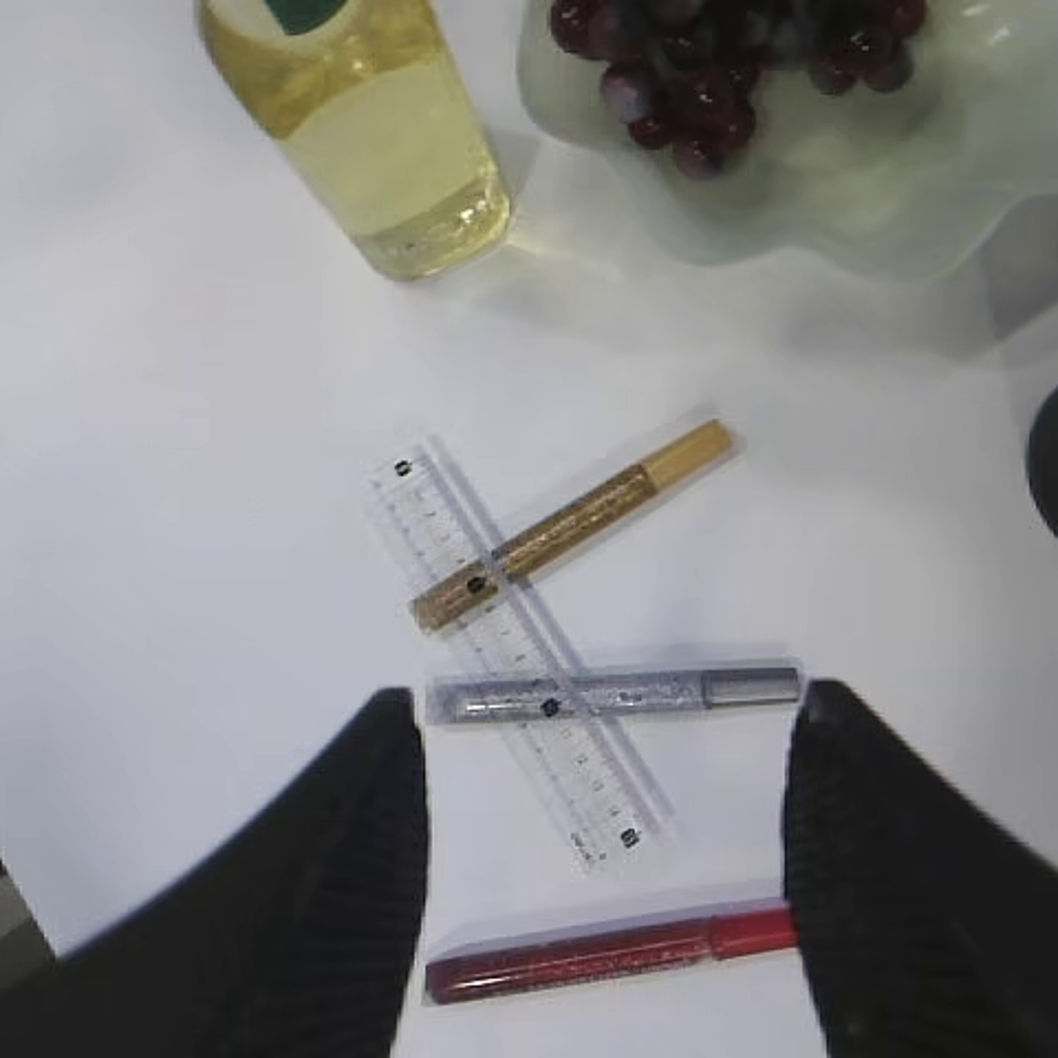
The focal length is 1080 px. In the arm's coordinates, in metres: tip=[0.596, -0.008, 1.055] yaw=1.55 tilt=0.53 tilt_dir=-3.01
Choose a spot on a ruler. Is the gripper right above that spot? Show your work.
Ruler: at (530, 662)
Spot straight below the gripper: (651, 632)
Error right in the image ~ -0.043 m
Error up in the image ~ -0.011 m
Image right, in the arm's axes = (cos(yaw), sin(yaw)) = (cos(1.55), sin(1.55)) = (0.021, 1.000)
Image up, in the arm's axes = (-sin(yaw), cos(yaw)) = (-1.000, 0.021)
Move = error right * image right + error up * image up = -0.043 * (0.021, 1.000) + (-0.011) * (-1.000, 0.021) = (0.010, -0.043) m
New position = tip + move = (0.596, -0.008) + (0.010, -0.043) = (0.606, -0.051) m
Distance to move = sqrt(0.010**2 + (-0.043)**2) = 0.044 m
Lined up (within 0.02 m)? 0.044 >= 0.02, so no
